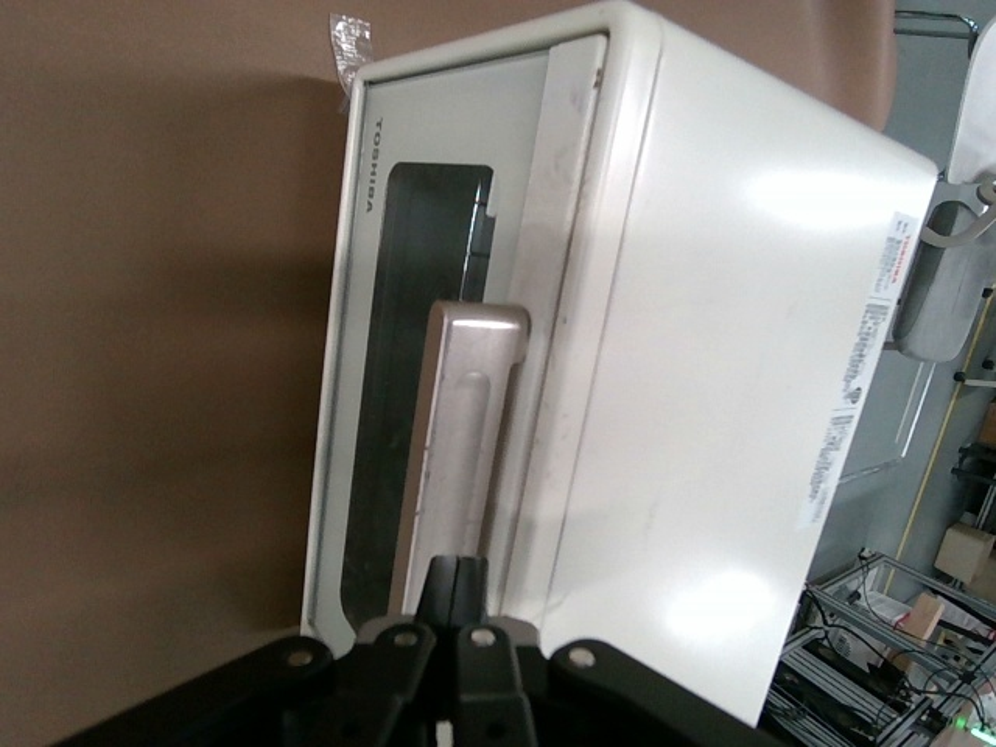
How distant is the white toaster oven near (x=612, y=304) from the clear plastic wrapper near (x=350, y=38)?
23.2 cm.
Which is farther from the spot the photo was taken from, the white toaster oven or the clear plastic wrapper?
The clear plastic wrapper.
